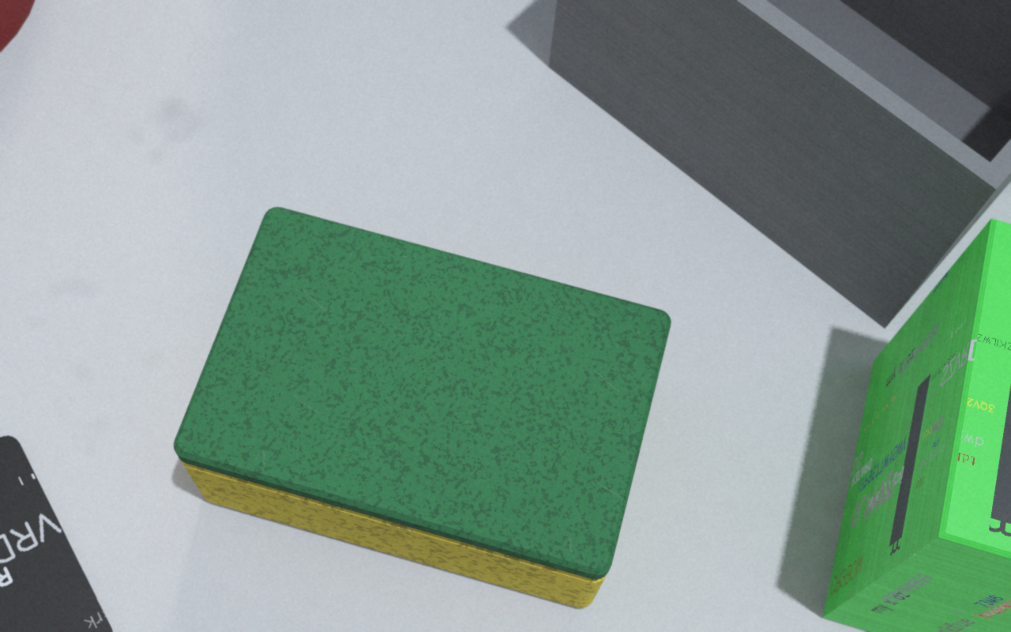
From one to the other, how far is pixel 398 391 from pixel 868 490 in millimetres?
101

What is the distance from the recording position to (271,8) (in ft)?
1.117

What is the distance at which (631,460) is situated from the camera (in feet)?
0.848

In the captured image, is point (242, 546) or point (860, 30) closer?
point (242, 546)

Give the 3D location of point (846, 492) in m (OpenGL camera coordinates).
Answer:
(0.077, -0.040, -0.295)

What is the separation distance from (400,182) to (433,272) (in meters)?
0.056

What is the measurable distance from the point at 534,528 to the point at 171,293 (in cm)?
11.1

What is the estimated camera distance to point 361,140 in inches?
12.84

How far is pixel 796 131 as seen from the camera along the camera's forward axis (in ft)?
0.921

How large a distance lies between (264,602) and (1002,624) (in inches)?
5.87

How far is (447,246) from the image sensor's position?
0.315m

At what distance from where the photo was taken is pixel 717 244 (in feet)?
1.046

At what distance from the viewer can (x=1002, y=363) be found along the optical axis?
0.751 feet

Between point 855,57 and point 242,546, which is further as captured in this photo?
point 855,57

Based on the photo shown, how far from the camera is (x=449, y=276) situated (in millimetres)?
273

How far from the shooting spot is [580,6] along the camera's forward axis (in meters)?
0.306

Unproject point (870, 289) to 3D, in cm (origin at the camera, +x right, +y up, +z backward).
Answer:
(8.5, 0.6, -30.4)

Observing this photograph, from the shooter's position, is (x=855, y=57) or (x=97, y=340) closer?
(x=97, y=340)

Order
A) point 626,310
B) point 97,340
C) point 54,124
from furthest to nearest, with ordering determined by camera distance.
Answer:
point 54,124
point 97,340
point 626,310

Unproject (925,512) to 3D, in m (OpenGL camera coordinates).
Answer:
(0.073, -0.034, -0.229)

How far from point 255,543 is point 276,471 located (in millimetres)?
37

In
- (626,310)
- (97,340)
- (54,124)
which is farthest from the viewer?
(54,124)
